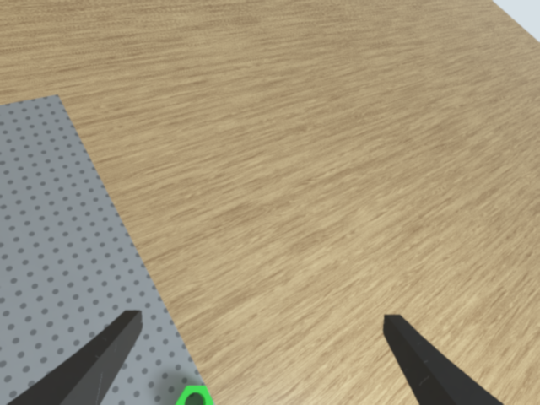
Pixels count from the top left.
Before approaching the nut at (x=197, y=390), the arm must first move 68 millimeters left and 181 millimeters down.
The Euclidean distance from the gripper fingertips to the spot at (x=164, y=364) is 283 millimeters.
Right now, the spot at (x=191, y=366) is 281 millimeters from the gripper tips.
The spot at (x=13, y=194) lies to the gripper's left.
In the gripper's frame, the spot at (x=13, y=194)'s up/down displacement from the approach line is 2 millimeters up.
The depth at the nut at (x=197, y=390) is 341 millimeters.
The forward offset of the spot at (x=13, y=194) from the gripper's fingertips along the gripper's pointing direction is 275 millimeters.
